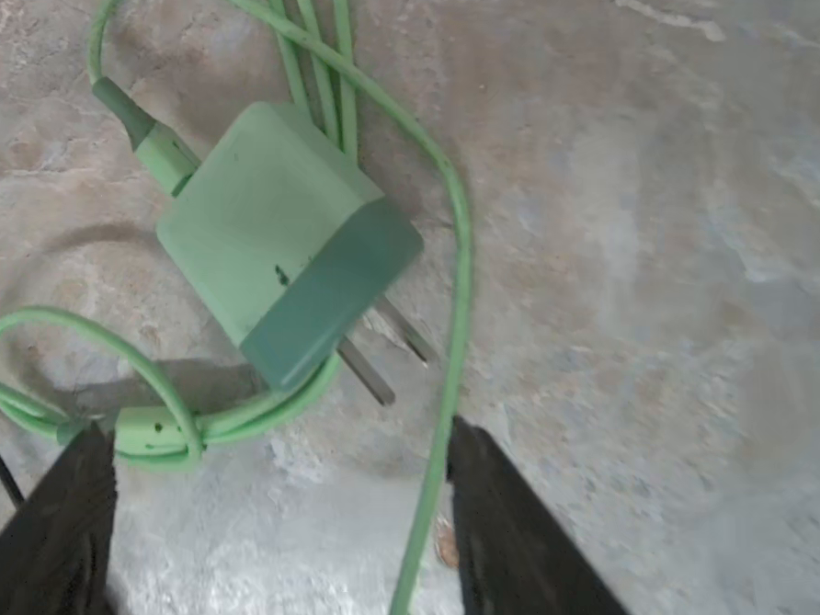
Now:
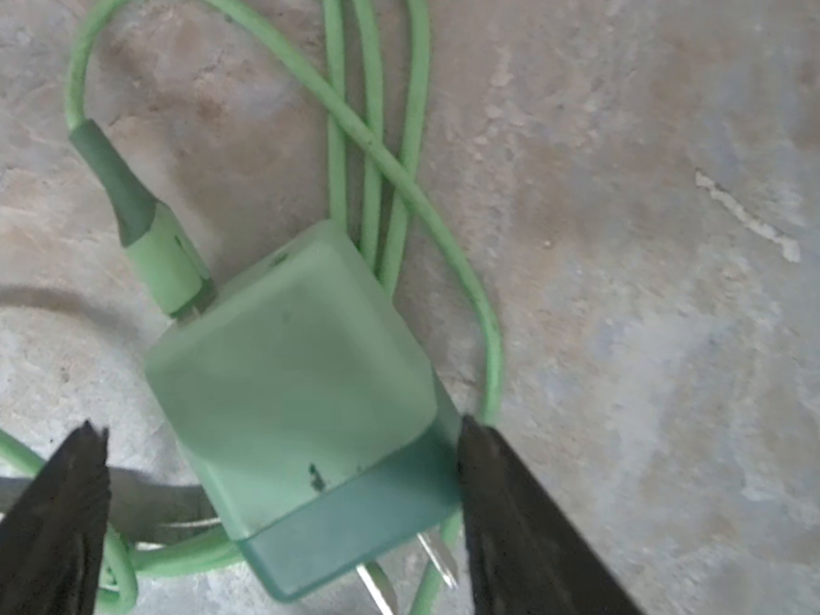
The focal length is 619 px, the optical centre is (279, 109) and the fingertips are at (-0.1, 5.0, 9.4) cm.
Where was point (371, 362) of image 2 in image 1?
[301, 173]
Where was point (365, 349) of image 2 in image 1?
[295, 164]
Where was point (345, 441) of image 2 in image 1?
[296, 240]
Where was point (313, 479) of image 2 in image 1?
[279, 276]
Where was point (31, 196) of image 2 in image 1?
[87, 156]
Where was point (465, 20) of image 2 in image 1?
out of view
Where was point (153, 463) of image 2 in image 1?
[209, 350]
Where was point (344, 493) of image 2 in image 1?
[305, 281]
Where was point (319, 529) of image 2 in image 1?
[294, 318]
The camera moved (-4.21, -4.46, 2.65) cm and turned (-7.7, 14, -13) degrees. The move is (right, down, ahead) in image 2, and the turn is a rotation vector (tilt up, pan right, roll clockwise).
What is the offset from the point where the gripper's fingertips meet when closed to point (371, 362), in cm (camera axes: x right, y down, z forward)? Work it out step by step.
Same point in image 1: (301, 173)
Lens distortion: small
With the camera's turn undone = (301, 173) rotated by (7.7, -14, 13) degrees = (143, 76)
Disparity in y = 76 - 362 = -286 px
Pixels from centre = 76 - 109 = -33 px
Depth = (focal length * move down - pixels from centre * move ahead) / disparity = (619 * (-4.46) - (-33) * 2.65) / (-286) = (-2760.74 - (-87.45)) / (-286) = -2673.29 / (-286) = 9.3 cm
Right of the camera ≈ 1.4 cm
Down from the camera ≈ 3.6 cm
From the fingertips = (right, down, depth) - fingertips = (1.4, 3.6, 9.3) - (-0.1, 5.0, 9.4) = (1.5, -1.4, -0.1) cm
Between the fingers? maybe
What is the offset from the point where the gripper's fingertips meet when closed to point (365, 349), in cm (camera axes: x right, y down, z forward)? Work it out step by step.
Same point in image 1: (295, 164)
Lens distortion: small
With the camera's turn undone = (295, 164) rotated by (7.7, -14, 13) degrees = (139, 66)
Disparity in y = 66 - 349 = -283 px
Pixels from centre = 66 - 109 = -43 px
Depth = (focal length * move down - pixels from centre * move ahead) / disparity = (619 * (-4.46) - (-43) * 2.65) / (-283) = (-2760.74 - (-113.95)) / (-283) = -2646.79 / (-283) = 9.4 cm
Right of the camera ≈ 1.3 cm
Down from the camera ≈ 3.4 cm
From the fingertips = (right, down, depth) - fingertips = (1.3, 3.4, 9.4) - (-0.1, 5.0, 9.4) = (1.4, -1.6, 0.0) cm
Between the fingers? maybe
